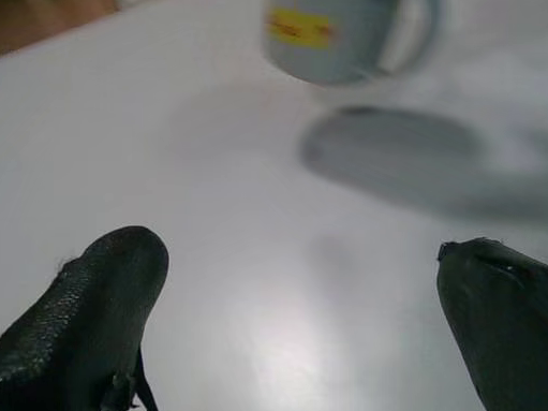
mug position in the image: [341, 19]
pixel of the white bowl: Can't see any white bowl.
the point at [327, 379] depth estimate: 7 inches.
